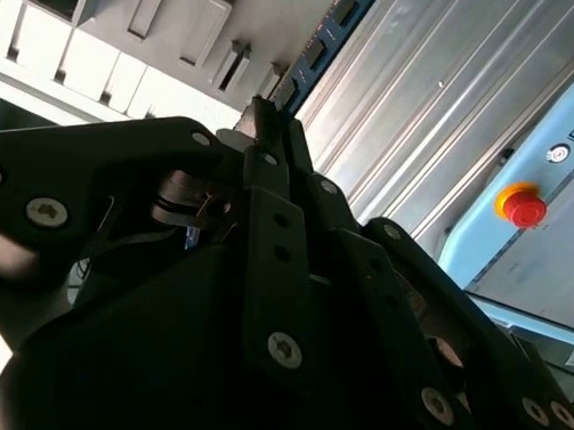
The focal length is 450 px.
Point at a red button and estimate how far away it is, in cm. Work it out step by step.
Location: (526, 210)
Opposite edges: (511, 196), (539, 223)
Span in pixels = √((539 − 511)² + (223 − 196)²) = 39 px
True span ≈ 3.0 cm
Depth = focal length × true span ÷ span in pixels = 450 × 3.0 ÷ 39 = 34.6 cm
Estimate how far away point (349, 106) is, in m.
0.38
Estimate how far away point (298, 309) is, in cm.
7.6
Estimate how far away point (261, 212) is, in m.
0.10
